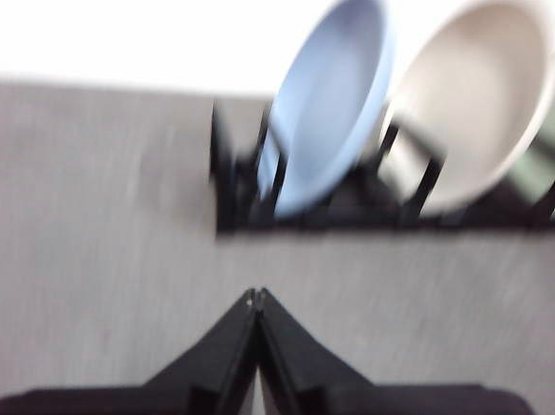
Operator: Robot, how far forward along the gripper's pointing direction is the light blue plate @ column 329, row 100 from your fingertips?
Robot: Approximately 12.9 inches.
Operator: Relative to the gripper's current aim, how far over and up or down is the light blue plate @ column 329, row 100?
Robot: 2.7 inches right; 1.1 inches up.
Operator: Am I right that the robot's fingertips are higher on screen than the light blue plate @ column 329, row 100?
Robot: No.
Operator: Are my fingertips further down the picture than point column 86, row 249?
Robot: Yes.
